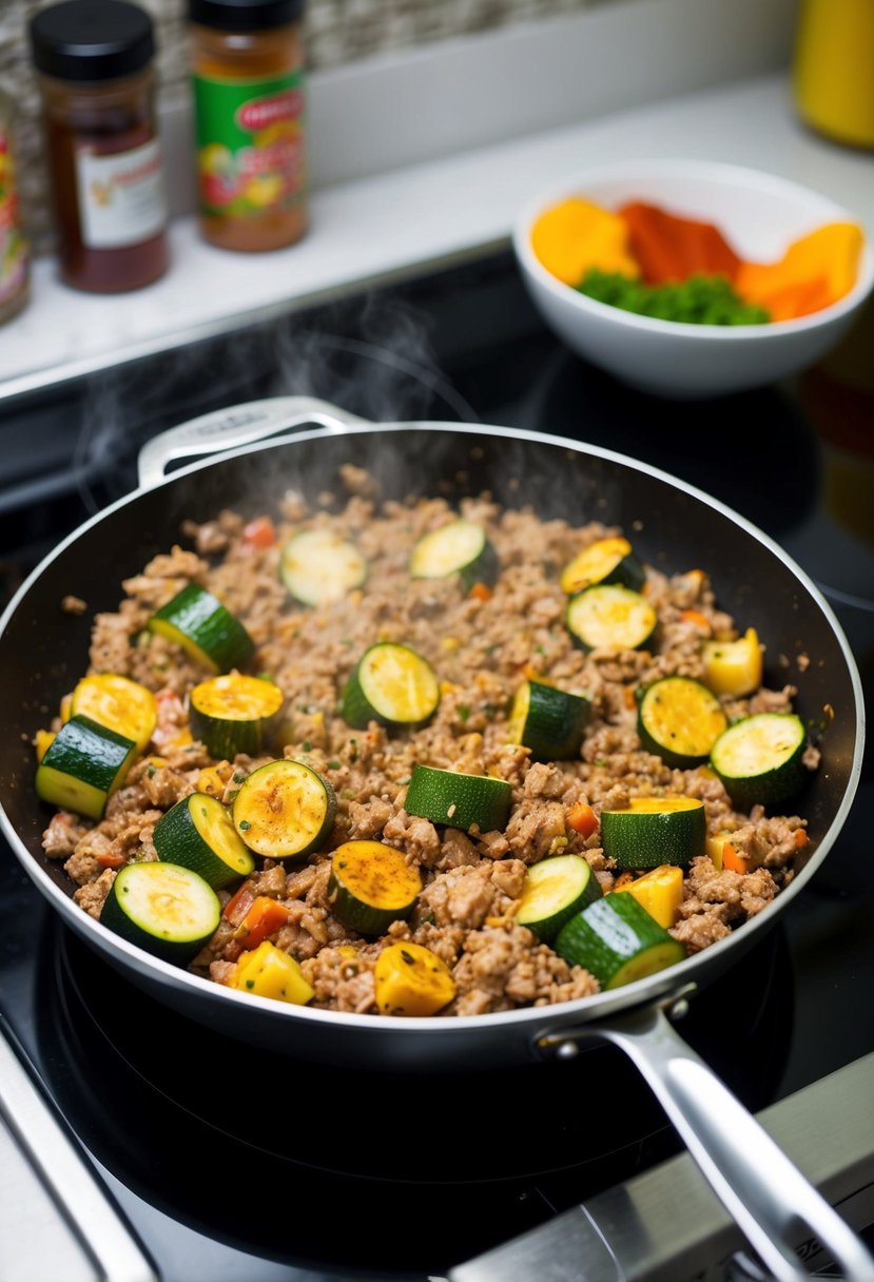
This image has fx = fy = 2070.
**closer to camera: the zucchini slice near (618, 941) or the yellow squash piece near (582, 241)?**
the zucchini slice

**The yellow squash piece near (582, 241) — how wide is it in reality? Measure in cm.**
4.8 cm

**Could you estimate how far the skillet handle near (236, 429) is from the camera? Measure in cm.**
77.4 cm

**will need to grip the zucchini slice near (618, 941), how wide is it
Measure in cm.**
3.7 cm

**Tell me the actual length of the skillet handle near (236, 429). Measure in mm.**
86 mm

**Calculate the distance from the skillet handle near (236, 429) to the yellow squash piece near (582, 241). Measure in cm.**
19.7 cm

